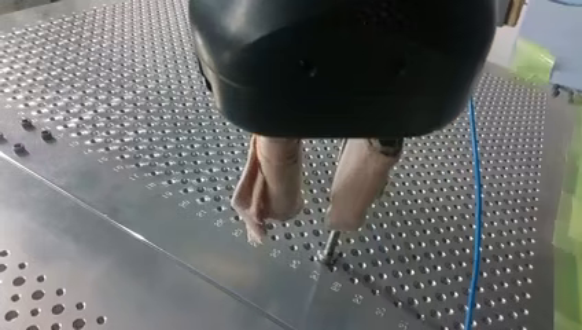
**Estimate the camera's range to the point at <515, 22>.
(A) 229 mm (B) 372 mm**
B

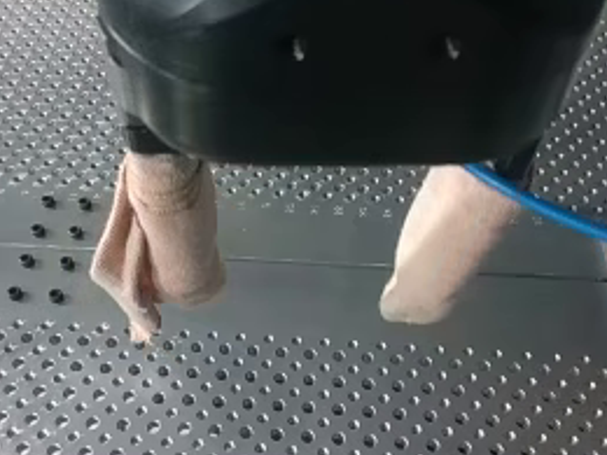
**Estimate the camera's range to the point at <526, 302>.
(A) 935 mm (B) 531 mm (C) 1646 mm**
B

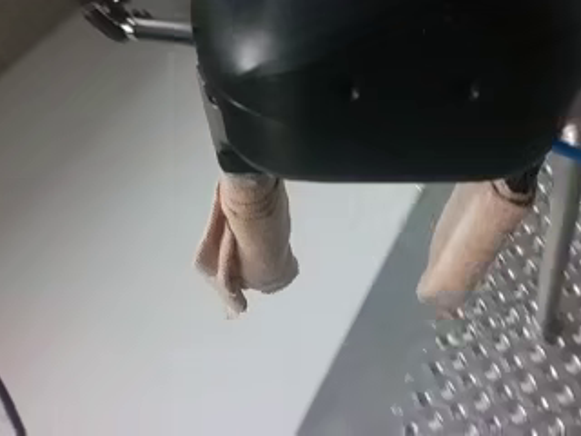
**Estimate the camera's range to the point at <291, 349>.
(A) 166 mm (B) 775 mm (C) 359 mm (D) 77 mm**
C

